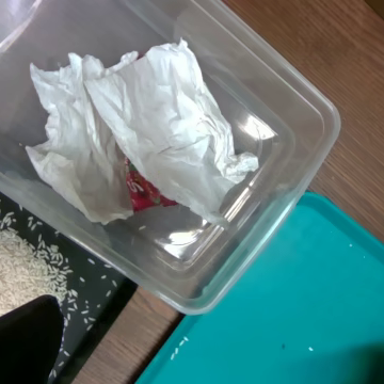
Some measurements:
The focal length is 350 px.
In camera coordinates, the red food scrap at (141, 192) has a depth of 28 centimetres.
Seen from the camera, the crumpled napkin at (153, 112) lies further off than point (307, 167) by about 6 centimetres.
The estimated depth of the teal tray at (335, 299) from the camera is 35 centimetres.
The crumpled napkin at (153, 112) and the black tray at (84, 279) sit about 17 centimetres from each other.
